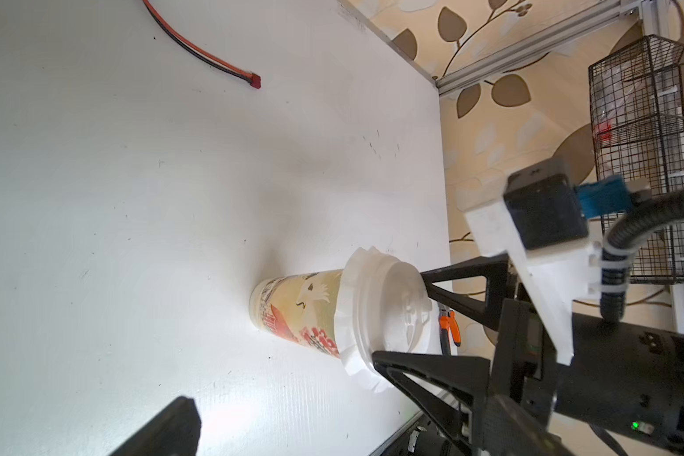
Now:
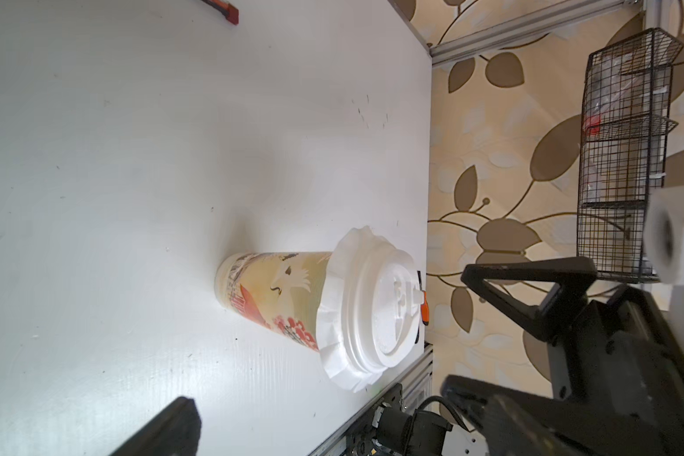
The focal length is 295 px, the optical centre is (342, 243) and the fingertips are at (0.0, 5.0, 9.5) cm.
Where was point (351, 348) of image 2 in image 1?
[365, 349]
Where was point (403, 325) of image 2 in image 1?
[414, 332]
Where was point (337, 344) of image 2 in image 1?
[354, 346]
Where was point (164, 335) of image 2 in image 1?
[208, 353]
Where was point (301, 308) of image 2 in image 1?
[322, 318]
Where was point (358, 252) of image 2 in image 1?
[366, 265]
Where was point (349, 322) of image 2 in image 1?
[360, 324]
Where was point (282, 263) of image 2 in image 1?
[305, 282]
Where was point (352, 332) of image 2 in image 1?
[364, 334]
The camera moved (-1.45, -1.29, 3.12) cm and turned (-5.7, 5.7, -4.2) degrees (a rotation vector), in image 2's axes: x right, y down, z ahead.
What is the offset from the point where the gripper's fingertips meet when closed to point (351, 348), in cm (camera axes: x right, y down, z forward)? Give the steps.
In image 1: (365, 349)
Lens distortion: small
Without the rotation = (365, 349) rotated by (5.7, -5.7, 4.2) degrees = (329, 317)
Disparity in y = 317 - 348 = -31 px
Pixels from centre = 317 - 243 = 74 px
Depth = (focal length * move down - pixels from centre * move ahead) / disparity = (295 * (-1.29) - 74 * 3.12) / (-31) = (-380.55 - 230.88) / (-31) = -611.43 / (-31) = 19.7 cm
Right of the camera ~ 0.5 cm
Down from the camera ~ 6.6 cm
From the fingertips = (right, down, depth) - fingertips = (0.5, 6.6, 19.7) - (0.0, 5.0, 9.5) = (0.5, 1.6, 10.2) cm
Between the fingers? no
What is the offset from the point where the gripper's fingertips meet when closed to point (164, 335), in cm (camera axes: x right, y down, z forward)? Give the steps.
In image 1: (208, 353)
Lens distortion: small, but non-square pixels can throw off triangulation
Estimated depth ~ 25.9 cm
Right of the camera ~ -15.6 cm
Down from the camera ~ 7.6 cm
From the fingertips = (right, down, depth) - fingertips = (-15.6, 7.6, 25.9) - (0.0, 5.0, 9.5) = (-15.6, 2.6, 16.4) cm
Between the fingers? no
